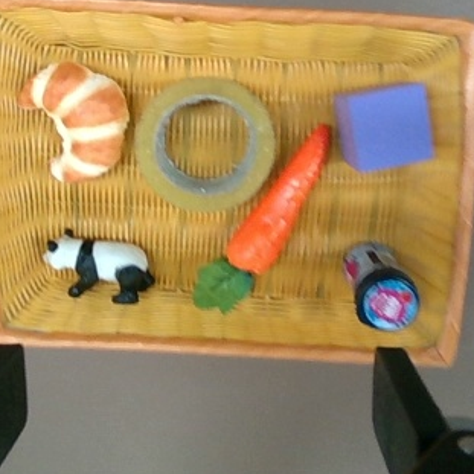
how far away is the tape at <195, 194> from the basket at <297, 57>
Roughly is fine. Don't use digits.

fifteen centimetres

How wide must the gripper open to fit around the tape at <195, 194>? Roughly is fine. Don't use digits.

eleven centimetres

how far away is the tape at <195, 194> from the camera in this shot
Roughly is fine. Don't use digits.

forty-eight centimetres

